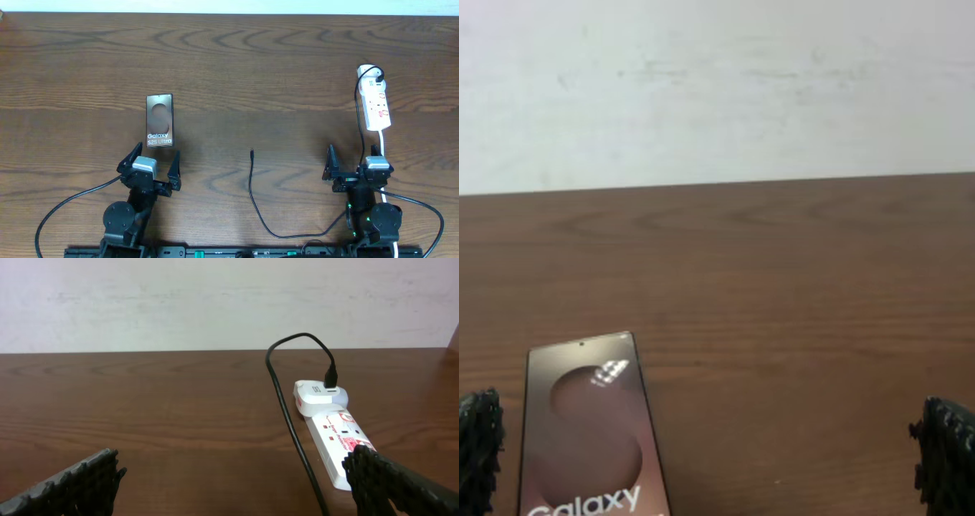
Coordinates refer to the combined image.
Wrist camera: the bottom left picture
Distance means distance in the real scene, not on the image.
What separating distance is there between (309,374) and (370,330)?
0.805ft

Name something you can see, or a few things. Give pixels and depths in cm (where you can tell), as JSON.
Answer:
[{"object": "adapter", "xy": [319, 394], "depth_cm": 33.1}, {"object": "charger cable", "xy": [287, 415]}, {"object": "socket", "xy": [333, 443], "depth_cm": 29.2}]

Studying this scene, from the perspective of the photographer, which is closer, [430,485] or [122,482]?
[430,485]

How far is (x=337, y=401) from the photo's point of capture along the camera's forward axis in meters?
0.330

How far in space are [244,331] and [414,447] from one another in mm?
409

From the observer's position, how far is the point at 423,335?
1.920 feet

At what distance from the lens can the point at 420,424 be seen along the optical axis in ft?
1.151

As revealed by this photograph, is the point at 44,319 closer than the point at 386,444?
No

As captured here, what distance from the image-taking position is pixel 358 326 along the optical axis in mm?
578

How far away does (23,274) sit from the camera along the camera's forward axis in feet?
1.707

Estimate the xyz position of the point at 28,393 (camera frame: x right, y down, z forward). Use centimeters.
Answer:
(-40.7, 1.7, 47.3)

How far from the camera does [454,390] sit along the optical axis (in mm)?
423

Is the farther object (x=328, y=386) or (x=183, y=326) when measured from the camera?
(x=183, y=326)

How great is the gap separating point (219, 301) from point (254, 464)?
39.6 centimetres

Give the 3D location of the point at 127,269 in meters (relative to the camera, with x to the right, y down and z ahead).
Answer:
(-0.222, -0.258, 0.513)

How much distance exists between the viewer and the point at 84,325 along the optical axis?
577 millimetres

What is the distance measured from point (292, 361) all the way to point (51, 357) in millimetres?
626

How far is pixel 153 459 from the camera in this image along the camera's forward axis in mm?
312
